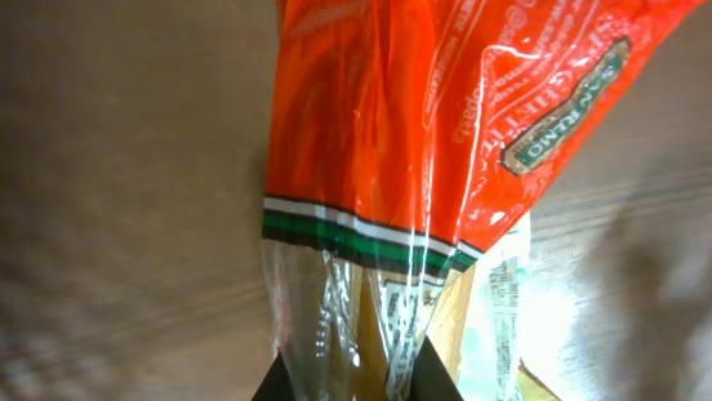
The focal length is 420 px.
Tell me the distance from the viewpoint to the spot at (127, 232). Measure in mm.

288 mm or so.

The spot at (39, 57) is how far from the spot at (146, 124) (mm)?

That's roughly 72 mm.

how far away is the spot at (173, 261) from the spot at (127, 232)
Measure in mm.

Roughly 36 mm.

